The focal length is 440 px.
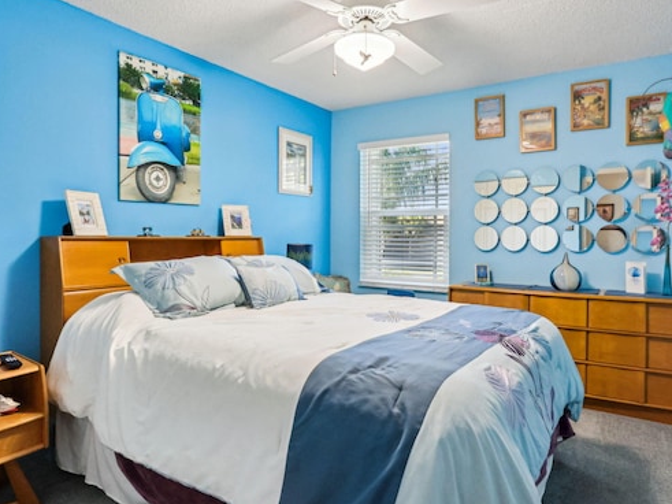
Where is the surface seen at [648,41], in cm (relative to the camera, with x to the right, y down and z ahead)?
(218, -146, 301)

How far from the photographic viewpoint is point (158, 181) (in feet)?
10.3

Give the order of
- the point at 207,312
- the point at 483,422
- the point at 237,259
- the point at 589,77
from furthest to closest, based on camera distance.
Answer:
the point at 589,77 → the point at 237,259 → the point at 207,312 → the point at 483,422

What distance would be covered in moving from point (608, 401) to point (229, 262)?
2842 millimetres

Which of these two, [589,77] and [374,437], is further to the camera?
[589,77]

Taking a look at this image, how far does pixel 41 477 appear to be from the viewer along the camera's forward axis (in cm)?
229

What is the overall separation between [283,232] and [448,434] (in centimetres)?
327

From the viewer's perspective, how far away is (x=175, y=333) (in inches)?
78.2

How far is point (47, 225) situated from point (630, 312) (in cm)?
381

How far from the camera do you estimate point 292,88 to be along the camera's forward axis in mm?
4135

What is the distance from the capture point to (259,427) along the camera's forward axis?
1.52 metres

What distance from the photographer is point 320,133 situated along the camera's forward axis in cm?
479

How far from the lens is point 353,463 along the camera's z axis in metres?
1.30

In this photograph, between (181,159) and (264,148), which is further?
(264,148)

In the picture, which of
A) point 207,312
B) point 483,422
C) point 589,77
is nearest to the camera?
point 483,422

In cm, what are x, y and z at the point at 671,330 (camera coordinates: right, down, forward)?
(225, 53, 296)

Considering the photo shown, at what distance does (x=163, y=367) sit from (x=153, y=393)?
107mm

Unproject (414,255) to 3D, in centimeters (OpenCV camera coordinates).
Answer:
(80, 3, 452)

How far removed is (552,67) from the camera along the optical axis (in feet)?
11.6

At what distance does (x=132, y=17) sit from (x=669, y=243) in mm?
4058

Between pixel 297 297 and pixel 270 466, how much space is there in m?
1.55

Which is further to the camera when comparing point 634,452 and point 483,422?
point 634,452

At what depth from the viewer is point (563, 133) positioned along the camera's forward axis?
12.0 ft
